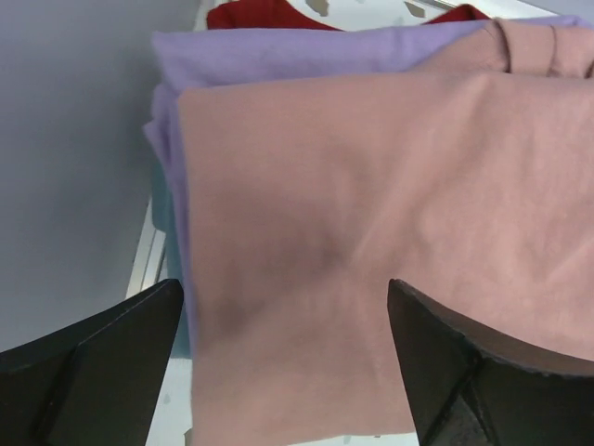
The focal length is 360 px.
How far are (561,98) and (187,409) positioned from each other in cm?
33.7

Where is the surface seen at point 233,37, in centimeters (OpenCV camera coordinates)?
(-3.3, -9.0, 17.2)

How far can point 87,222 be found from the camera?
0.196 metres

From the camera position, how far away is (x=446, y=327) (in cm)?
9.2

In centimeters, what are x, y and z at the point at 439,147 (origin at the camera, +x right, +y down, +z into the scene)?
(7.5, -4.3, 19.9)

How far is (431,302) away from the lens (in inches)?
4.49

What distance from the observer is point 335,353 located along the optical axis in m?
0.197

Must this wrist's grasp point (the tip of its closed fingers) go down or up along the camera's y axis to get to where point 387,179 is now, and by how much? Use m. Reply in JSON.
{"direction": "up", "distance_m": 0.050}

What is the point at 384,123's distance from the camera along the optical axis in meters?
0.190

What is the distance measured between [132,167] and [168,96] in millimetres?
74

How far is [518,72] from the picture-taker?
0.194 metres

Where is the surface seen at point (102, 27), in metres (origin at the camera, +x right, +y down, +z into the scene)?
(-0.090, -0.089, 0.161)

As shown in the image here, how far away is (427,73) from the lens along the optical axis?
18.9 centimetres

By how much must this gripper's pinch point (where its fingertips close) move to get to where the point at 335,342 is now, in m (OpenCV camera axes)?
(0.026, 0.039, 0.049)

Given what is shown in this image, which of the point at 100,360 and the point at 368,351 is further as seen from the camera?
the point at 368,351

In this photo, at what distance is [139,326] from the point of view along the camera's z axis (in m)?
0.108

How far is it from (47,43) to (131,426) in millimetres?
137

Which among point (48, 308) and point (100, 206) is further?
point (100, 206)

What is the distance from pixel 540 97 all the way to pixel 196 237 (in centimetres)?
20.0

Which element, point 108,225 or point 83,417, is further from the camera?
point 108,225

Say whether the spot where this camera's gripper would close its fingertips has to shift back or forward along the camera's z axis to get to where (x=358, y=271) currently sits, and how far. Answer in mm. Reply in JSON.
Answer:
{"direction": "forward", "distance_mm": 49}

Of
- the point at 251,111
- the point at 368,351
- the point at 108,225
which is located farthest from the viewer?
the point at 108,225

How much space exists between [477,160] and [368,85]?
7.6 cm

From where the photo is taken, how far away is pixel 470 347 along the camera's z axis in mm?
80

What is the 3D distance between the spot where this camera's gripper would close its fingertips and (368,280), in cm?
6.7

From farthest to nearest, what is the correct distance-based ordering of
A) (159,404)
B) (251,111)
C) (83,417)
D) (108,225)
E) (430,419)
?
1. (159,404)
2. (108,225)
3. (251,111)
4. (430,419)
5. (83,417)

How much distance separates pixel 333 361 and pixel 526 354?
0.444ft
